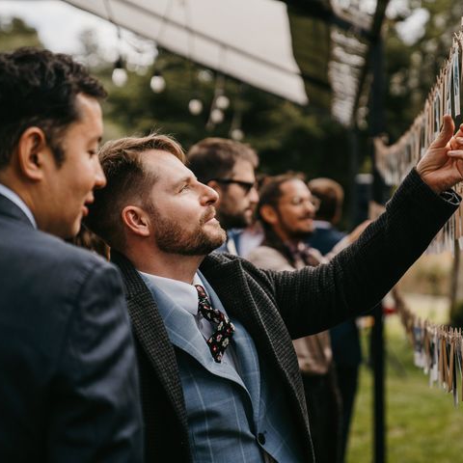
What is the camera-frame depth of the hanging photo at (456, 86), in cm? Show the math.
Edge pixels: (455, 47), (456, 116)
Physical size across the line of sight ≈ 16.7 cm
Size in the image = √((456 − 455)² + (116 − 47)²) = 69 px
Focal length ≈ 670 px
Distance = focal length × physical size ÷ size in the image = 670 × 16.7 ÷ 69 = 162.2 cm
